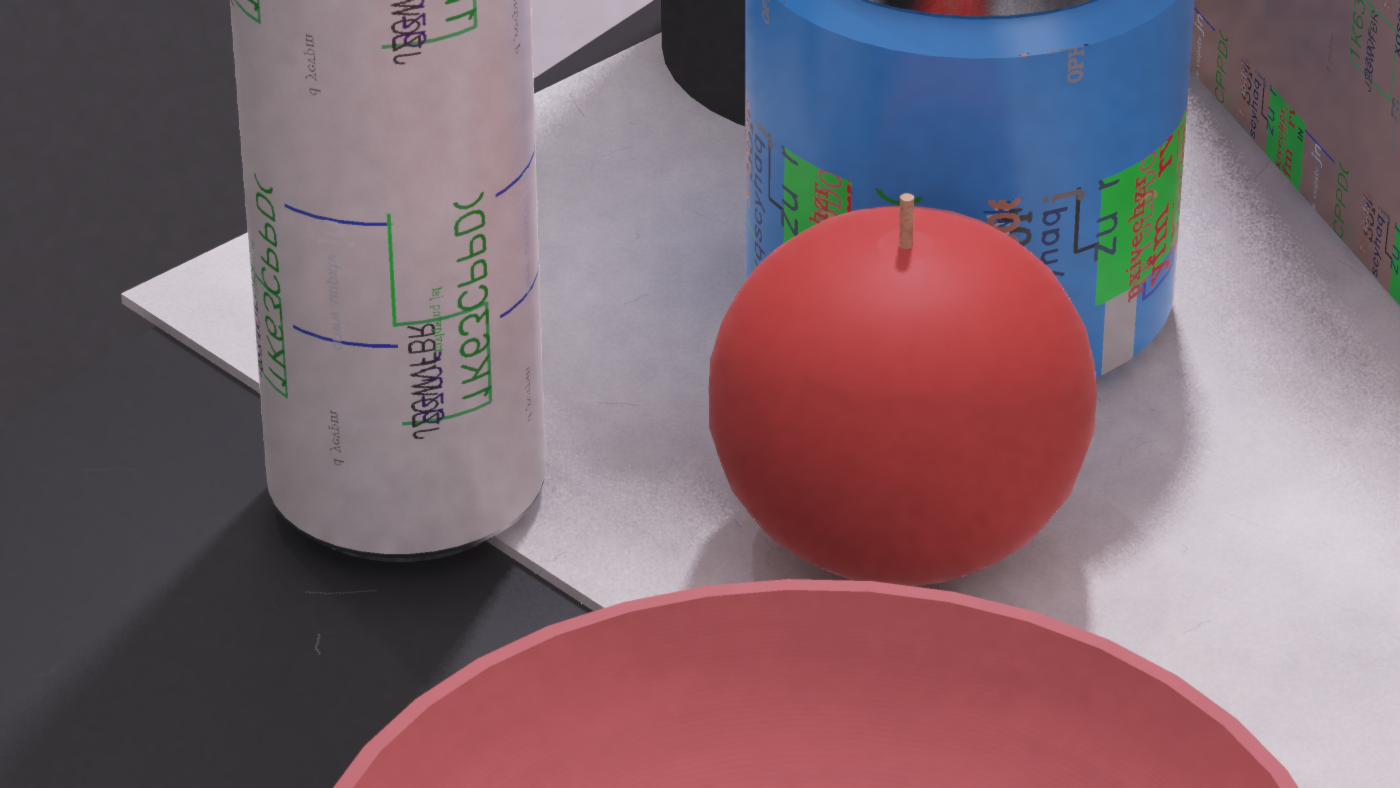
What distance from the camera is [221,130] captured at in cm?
146.1

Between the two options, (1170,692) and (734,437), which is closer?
(1170,692)

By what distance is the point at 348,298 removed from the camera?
771mm

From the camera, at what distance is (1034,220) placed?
2.686 feet

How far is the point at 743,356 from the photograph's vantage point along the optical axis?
77.7cm

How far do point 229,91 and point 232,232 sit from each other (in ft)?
0.179

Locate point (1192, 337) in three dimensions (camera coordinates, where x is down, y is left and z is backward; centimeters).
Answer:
(-1.1, -9.9, -86.9)

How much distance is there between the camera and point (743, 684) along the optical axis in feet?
2.435

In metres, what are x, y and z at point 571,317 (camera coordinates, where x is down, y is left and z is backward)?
(-0.016, 0.026, -0.876)

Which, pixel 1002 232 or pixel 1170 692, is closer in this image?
pixel 1170 692

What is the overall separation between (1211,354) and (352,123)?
0.203 metres

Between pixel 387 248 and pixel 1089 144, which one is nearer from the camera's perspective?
pixel 387 248

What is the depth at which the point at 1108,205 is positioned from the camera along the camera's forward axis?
0.825m

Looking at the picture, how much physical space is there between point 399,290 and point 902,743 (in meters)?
0.122

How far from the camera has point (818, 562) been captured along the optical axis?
2.580 feet

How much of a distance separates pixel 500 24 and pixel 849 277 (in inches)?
3.06

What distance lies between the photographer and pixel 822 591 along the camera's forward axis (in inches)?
29.24

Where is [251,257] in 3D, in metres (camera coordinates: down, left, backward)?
(-0.025, 0.082, -0.788)

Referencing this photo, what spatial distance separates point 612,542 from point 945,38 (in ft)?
0.372

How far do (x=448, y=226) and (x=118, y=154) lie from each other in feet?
2.212

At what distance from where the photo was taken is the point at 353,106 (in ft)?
2.453
